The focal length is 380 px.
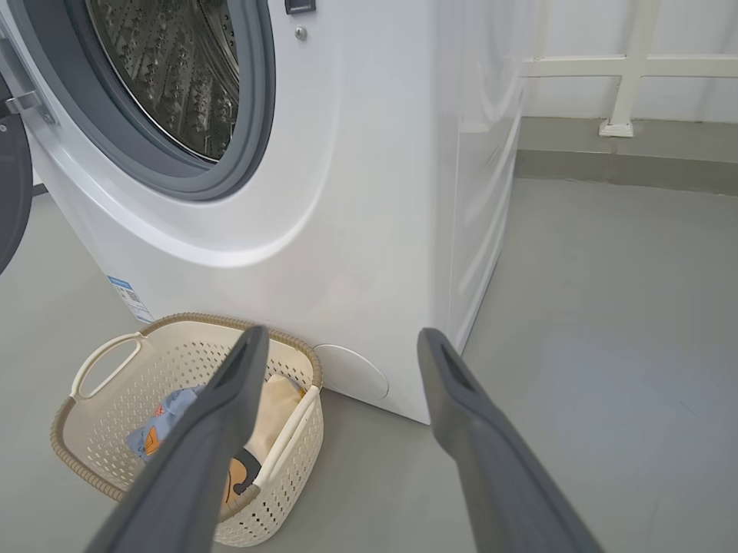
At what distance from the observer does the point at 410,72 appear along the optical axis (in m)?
0.229

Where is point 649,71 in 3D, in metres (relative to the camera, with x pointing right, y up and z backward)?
(0.619, 0.453, -0.878)

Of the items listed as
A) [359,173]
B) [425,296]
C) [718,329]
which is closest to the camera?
[359,173]

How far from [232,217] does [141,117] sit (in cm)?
20.3

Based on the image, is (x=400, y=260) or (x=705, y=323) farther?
(x=705, y=323)

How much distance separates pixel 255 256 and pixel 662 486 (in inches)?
19.34

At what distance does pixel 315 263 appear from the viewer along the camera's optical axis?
1.211 ft

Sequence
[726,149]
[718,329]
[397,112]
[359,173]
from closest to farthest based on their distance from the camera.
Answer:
[397,112] < [359,173] < [718,329] < [726,149]

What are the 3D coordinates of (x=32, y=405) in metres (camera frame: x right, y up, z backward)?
(-0.552, -0.214, -0.565)

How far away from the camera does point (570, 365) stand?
547 millimetres

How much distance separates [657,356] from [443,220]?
1.433 feet

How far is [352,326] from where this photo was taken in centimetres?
40.7

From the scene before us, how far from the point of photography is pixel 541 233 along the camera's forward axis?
0.810 m

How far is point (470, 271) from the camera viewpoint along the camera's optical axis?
1.509ft

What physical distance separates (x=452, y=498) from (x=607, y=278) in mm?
471

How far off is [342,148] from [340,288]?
145 millimetres

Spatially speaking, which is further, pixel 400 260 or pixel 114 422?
pixel 114 422

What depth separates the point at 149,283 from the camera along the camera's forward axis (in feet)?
1.824

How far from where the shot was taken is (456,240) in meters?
0.353

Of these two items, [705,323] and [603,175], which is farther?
[603,175]

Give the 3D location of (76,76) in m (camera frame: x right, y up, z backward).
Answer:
(-0.330, 0.228, -0.393)

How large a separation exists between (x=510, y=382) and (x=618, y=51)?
33.10 inches

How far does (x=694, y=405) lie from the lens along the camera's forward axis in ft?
1.586
